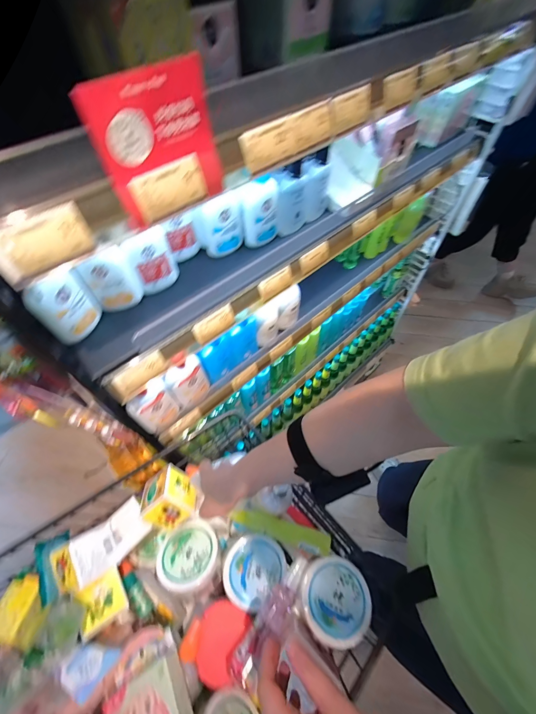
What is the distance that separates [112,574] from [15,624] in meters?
0.122

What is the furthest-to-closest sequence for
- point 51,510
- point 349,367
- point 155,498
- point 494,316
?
point 494,316
point 51,510
point 349,367
point 155,498

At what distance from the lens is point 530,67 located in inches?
24.94

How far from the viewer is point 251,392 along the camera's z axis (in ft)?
2.620

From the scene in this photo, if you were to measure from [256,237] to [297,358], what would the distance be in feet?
1.503

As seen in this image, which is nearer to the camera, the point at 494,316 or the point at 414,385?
the point at 414,385

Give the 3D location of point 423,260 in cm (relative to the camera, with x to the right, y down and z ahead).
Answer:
(57.9, -36.0, 109.5)

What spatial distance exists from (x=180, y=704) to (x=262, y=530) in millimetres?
205

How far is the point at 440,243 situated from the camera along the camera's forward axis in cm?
103.3

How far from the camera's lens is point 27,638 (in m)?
0.397

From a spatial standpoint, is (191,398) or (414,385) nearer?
(414,385)

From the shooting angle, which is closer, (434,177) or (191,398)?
(191,398)

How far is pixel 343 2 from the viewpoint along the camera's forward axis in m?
0.477

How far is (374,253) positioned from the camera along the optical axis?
33.59 inches

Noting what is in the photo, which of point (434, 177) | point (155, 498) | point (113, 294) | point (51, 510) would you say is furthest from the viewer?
point (51, 510)

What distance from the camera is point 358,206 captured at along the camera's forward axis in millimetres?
534

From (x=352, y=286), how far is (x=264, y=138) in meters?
0.524

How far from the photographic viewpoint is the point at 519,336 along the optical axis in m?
0.209

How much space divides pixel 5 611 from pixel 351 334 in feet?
3.392

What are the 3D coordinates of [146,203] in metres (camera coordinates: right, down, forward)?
(-0.107, -0.135, 0.259)

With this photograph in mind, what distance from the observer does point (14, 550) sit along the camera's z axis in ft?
1.367

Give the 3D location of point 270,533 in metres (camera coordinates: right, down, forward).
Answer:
(0.003, 0.282, 0.470)

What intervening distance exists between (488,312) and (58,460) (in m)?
2.672
